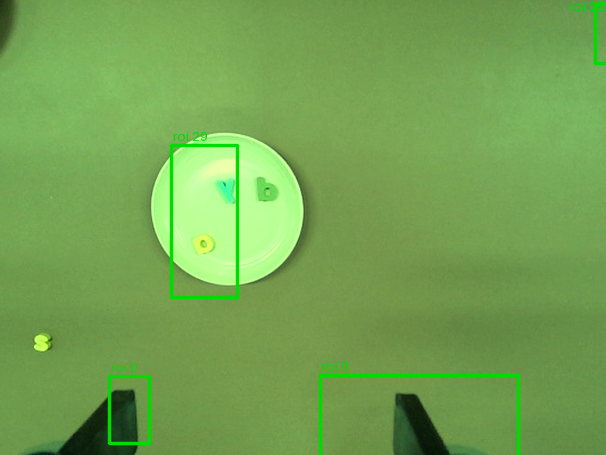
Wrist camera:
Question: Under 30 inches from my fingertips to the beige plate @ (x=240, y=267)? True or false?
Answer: true

